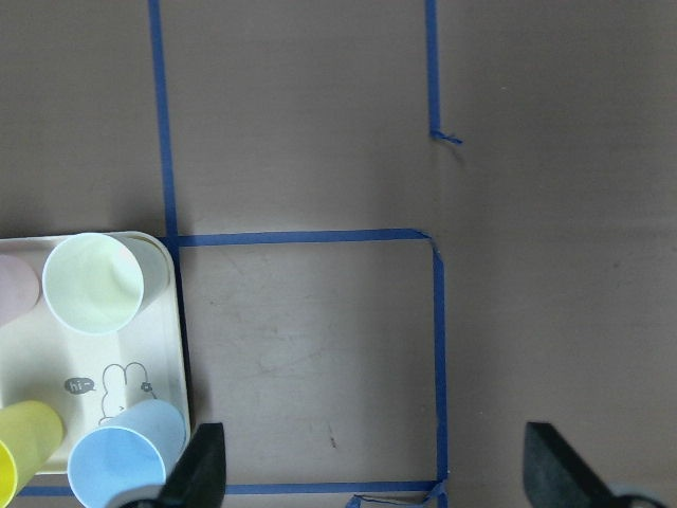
Input: How far ahead, along the approach direction, is the cup at pixel column 130, row 454 from the gripper fingers?
(1) 0.261 metres (2) 0.507 metres
Output: 1
Input: Where does the cup at pixel column 130, row 454 sit, left or right, with respect to the gripper?
(1) right (2) left
Output: 2
Input: In the wrist camera, up or down from the end effector centerline, how far is the cup at pixel column 130, row 454?
(1) 0.151 metres down (2) 0.151 metres up
Output: 1
